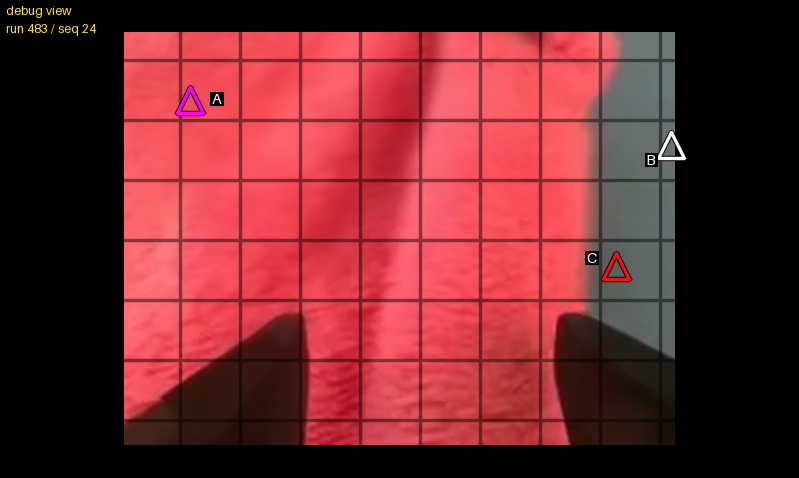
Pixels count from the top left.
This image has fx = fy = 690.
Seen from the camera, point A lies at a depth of one hundred seventy millimetres.
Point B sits one hundred ninety-seven millimetres from the camera.
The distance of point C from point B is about forty-one millimetres.
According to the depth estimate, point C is one hundred eighty-five millimetres from the camera.
